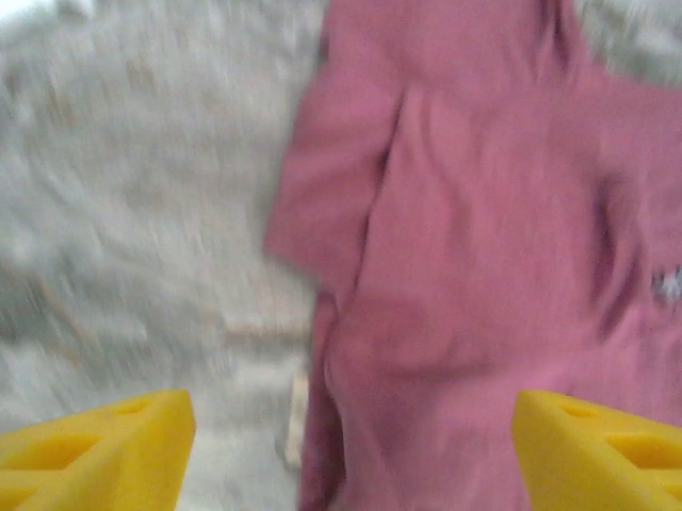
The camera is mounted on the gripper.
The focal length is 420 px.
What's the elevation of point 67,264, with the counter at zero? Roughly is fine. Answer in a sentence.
Its height is 0 centimeters.
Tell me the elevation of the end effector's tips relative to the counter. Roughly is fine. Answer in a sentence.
The tips are 12 centimeters up.
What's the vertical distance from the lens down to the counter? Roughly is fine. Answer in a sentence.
The camera is at 22 centimeters.
